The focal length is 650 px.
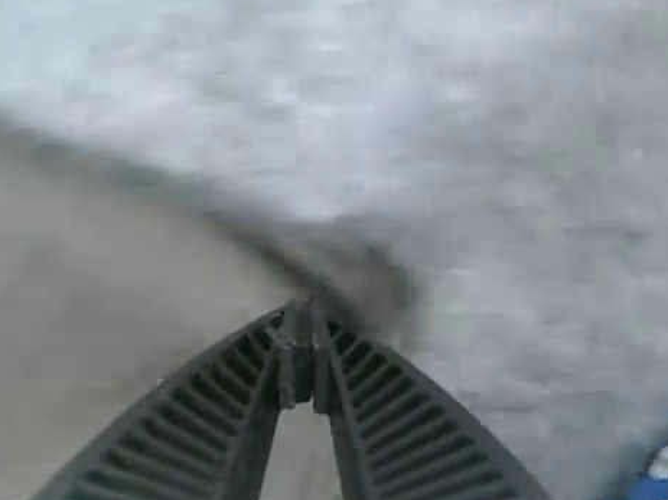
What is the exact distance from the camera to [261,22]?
0.534 feet

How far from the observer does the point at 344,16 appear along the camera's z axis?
0.536 feet

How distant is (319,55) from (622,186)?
0.298 feet

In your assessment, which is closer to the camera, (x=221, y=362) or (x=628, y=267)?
(x=221, y=362)

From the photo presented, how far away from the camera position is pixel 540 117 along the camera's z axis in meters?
0.172

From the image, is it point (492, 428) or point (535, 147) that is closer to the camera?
point (535, 147)

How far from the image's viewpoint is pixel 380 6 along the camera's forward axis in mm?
163

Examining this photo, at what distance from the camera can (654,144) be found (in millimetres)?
175

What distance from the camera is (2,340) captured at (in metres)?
0.180

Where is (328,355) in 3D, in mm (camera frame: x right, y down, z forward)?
(-1, 19, 119)

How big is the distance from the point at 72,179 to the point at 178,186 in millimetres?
27

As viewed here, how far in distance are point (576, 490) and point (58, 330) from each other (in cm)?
15.9

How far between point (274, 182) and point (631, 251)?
0.102m

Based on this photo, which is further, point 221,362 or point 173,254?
point 173,254

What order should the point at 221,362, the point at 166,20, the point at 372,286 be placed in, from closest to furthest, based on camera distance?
1. the point at 221,362
2. the point at 166,20
3. the point at 372,286

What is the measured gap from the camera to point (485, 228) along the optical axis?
17.9cm

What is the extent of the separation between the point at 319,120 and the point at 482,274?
6.3cm

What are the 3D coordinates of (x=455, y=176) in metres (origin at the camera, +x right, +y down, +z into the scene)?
(0.033, -0.020, 0.175)

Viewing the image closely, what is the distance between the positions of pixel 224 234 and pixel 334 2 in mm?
67

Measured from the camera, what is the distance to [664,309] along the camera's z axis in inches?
7.39

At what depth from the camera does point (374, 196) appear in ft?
0.576

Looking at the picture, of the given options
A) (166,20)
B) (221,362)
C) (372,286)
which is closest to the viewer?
(221,362)

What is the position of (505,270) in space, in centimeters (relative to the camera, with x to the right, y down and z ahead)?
(4.9, 0.6, 18.3)
